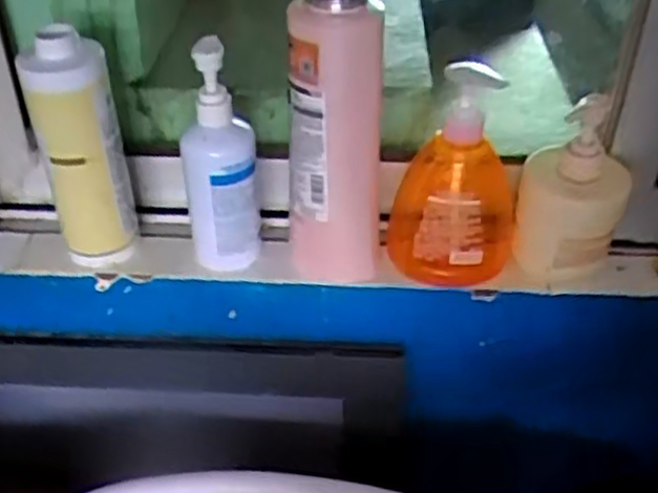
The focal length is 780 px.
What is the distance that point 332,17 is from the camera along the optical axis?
508mm

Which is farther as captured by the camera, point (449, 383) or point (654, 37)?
point (449, 383)

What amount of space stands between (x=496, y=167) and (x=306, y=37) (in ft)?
0.666

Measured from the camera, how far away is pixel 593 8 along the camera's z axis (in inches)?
24.46

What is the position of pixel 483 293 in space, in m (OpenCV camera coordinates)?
(0.123, 0.037, 0.626)

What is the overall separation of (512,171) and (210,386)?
1.039 feet

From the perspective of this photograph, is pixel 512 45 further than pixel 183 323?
Yes

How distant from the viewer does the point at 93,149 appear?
0.579 metres

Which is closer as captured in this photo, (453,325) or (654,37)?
(654,37)

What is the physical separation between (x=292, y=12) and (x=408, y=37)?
24.3 centimetres

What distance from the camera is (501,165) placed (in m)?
0.630

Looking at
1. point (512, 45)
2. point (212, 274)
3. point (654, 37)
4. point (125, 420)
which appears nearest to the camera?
point (654, 37)

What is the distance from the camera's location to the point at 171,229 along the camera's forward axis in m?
0.680

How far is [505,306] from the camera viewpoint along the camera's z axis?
0.635 metres

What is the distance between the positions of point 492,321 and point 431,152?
15.2cm

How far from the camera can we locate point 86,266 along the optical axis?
2.106 ft

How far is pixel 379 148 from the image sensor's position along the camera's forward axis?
2.130 ft

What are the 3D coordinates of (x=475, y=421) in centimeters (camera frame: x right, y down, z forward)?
(13.0, 15.5, 69.2)

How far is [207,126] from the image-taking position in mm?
574

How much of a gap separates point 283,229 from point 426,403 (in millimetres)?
198

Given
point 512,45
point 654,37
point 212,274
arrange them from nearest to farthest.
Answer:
1. point 654,37
2. point 212,274
3. point 512,45

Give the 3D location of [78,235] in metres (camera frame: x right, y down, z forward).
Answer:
(-0.206, -0.009, 0.630)

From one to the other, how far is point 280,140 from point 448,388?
263 millimetres
